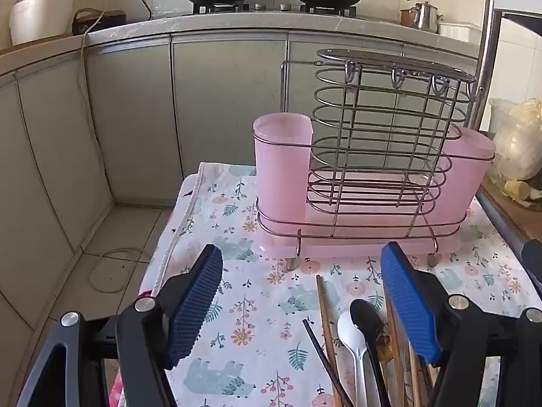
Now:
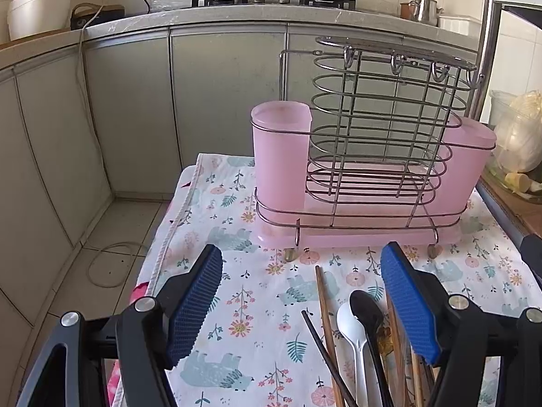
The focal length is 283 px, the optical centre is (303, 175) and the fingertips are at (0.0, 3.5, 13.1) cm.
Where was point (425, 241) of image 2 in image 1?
[424, 251]
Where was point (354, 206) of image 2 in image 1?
[355, 216]
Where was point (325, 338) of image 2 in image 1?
[326, 346]
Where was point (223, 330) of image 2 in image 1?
[225, 338]
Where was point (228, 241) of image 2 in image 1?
[230, 250]
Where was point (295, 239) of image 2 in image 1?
[296, 249]
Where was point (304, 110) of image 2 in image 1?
[305, 122]
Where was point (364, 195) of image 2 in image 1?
[364, 205]
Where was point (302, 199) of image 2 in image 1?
[303, 209]
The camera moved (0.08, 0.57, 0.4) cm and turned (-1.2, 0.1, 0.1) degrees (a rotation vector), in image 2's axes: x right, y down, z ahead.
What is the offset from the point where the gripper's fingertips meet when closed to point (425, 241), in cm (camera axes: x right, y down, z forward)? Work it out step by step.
Match in image 1: (424, 251)
Lens distortion: too large to triangulate
Depth ≈ 32.0 cm
Right of the camera ≈ 15.1 cm
Down from the camera ≈ 8.2 cm
Offset = (right, down, depth) - fingertips = (15.1, 8.2, 32.0) - (0.0, 3.5, 13.1) = (15.1, 4.7, 18.9) cm
Between the fingers? no
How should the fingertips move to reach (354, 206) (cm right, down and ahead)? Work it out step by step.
Match in image 1: (355, 216)
Lens distortion: small
Without the rotation = (355, 216) rotated by (1.2, -0.1, -0.1) degrees = (354, 210)
Parallax in y = 210 - 206 = 4 px, too small to triangulate
Depth ≈ 34.4 cm
Right of the camera ≈ 6.4 cm
Down from the camera ≈ 3.8 cm
Offset = (right, down, depth) - fingertips = (6.4, 3.8, 34.4) - (0.0, 3.5, 13.1) = (6.4, 0.3, 21.3) cm
Between the fingers? no
